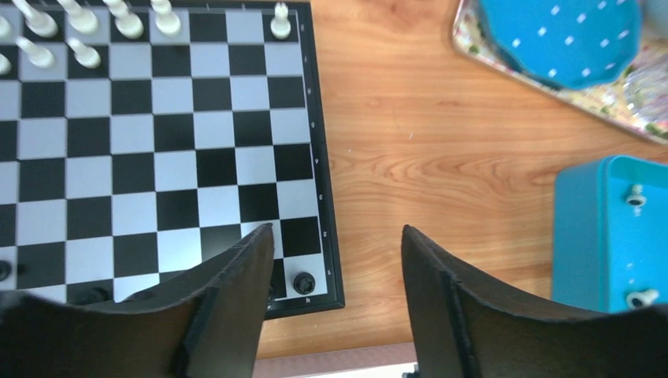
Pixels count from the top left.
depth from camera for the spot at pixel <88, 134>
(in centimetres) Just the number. 26.6
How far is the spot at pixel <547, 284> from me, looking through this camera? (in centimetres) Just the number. 33.7
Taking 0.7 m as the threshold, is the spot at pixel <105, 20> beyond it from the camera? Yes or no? No
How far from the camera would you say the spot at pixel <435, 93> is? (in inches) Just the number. 13.8
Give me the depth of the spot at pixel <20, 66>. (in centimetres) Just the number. 26.6
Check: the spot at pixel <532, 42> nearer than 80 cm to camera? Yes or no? Yes
